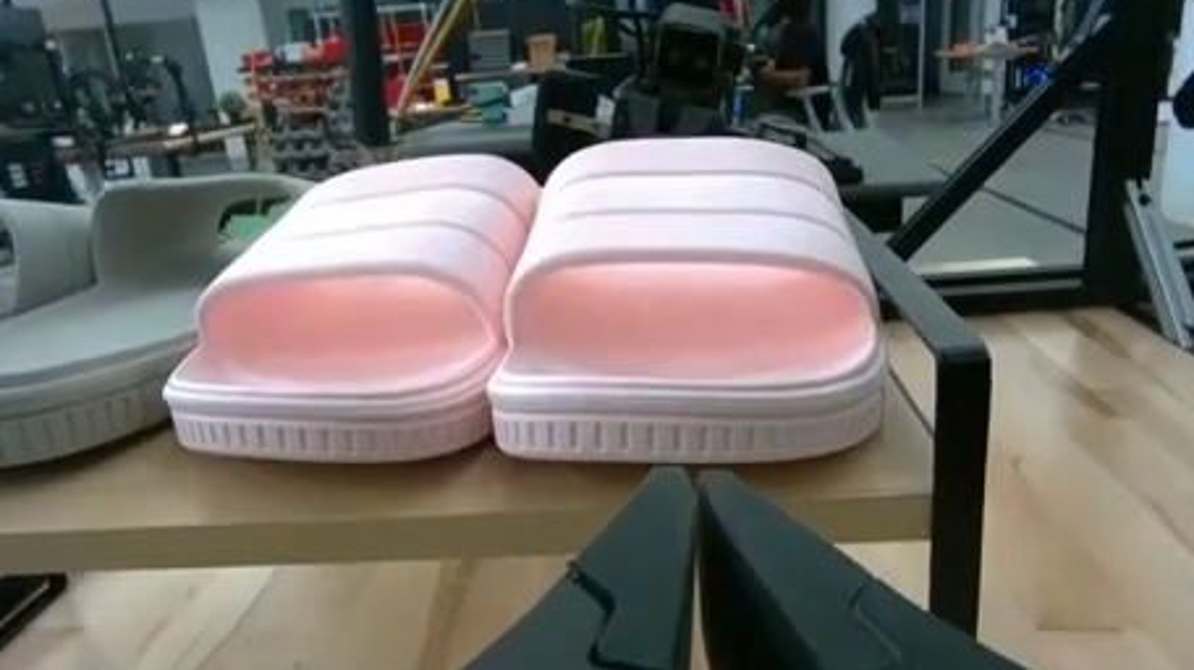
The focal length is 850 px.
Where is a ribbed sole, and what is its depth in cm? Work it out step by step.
Pixel: (582, 438)
Endpoints: (500, 444), (881, 423)
Size in pixels = sqrt((881 - 500)^2 + (444 - 423)^2) = 382 px
Actual size: about 9.6 cm
Depth = focal length * actual size / size in pixels = 850 * 9.6 / 382 = 21.4 cm
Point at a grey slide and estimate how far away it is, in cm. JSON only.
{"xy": [40, 386], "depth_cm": 23.8}
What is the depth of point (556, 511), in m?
0.21
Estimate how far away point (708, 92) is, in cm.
54.6
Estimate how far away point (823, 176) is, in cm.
27.8
